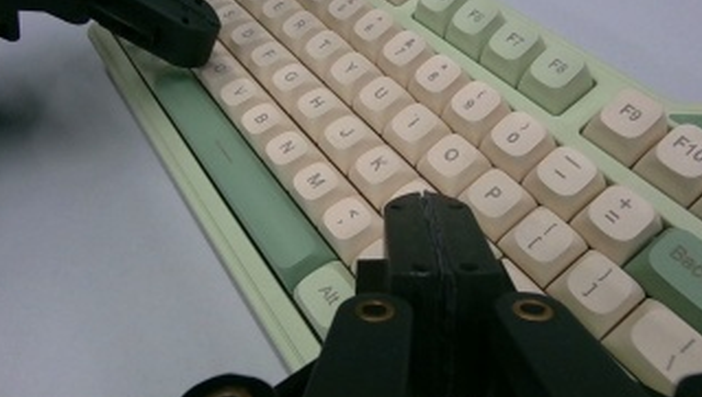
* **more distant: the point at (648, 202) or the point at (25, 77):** point at (25, 77)
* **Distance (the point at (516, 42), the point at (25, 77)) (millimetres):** 264
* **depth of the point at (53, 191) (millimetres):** 222
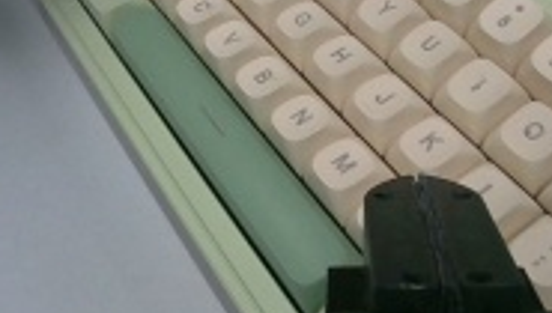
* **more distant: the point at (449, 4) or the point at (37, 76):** point at (37, 76)
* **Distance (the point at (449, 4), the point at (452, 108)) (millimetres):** 32
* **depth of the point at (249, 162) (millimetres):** 163
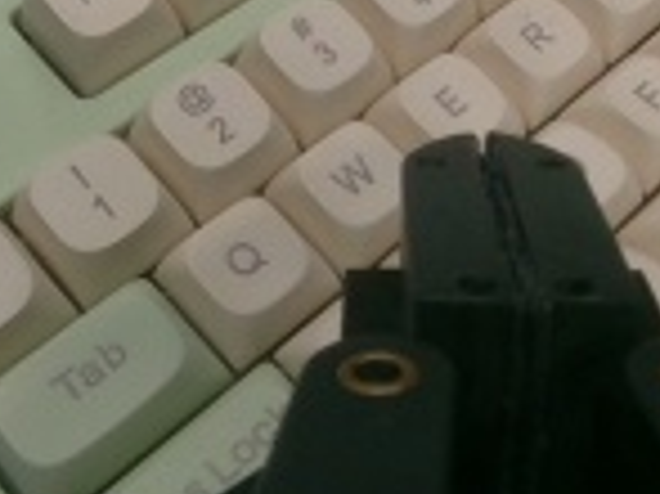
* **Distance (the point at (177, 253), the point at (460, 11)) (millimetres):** 58
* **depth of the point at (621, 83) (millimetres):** 142
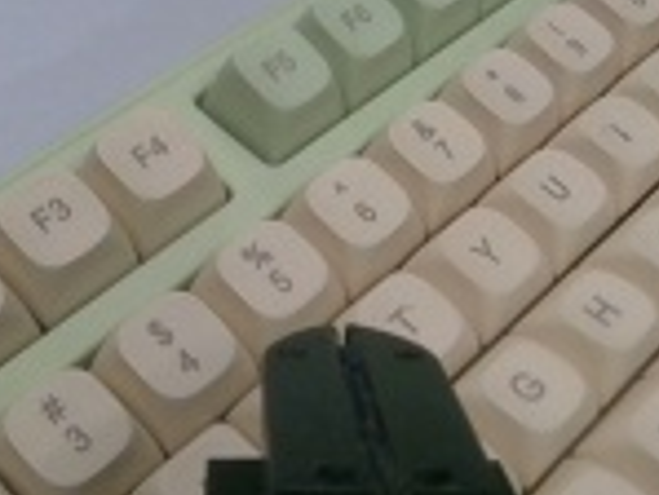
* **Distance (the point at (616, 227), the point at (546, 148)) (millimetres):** 18
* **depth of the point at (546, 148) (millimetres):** 169
